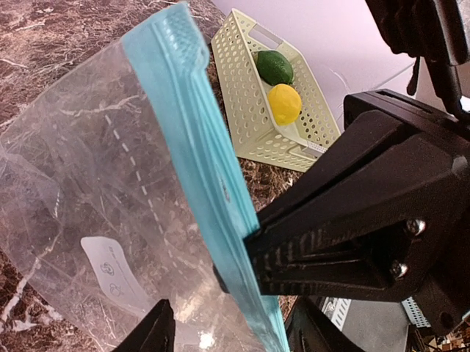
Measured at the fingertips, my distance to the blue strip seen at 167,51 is 9.3 cm.
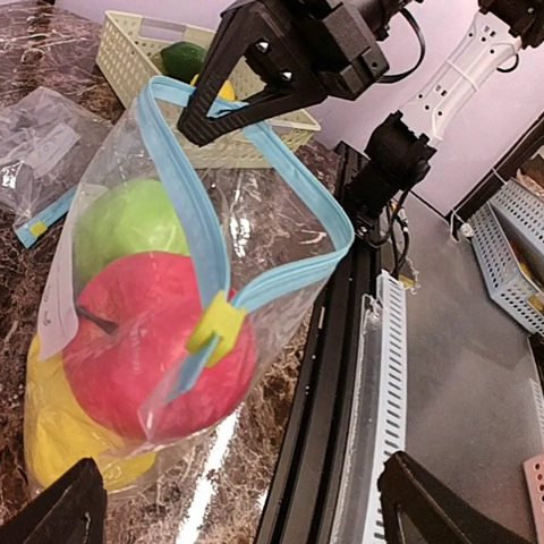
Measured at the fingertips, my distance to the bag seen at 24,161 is 31.9 cm.
